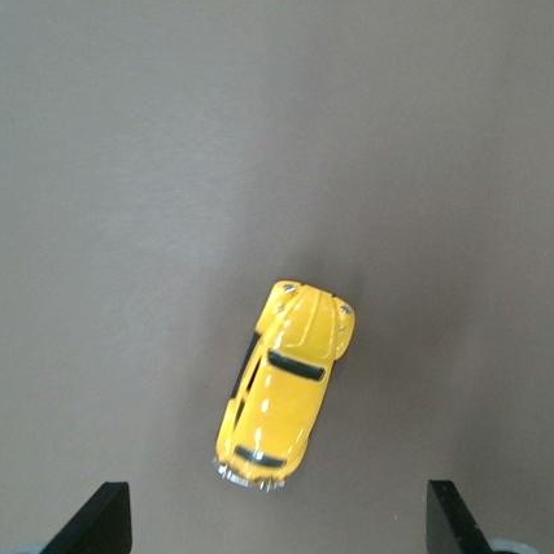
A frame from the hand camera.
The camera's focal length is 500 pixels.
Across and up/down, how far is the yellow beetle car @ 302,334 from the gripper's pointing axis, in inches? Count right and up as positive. 0.2, 1.5
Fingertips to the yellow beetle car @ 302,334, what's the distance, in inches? 3.7
